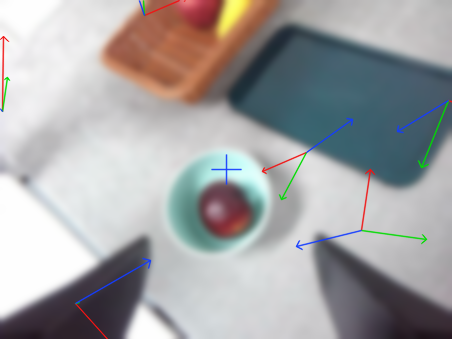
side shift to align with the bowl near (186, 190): left 5.7 cm
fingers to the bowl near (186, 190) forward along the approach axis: 25.2 cm
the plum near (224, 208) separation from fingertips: 21.1 cm
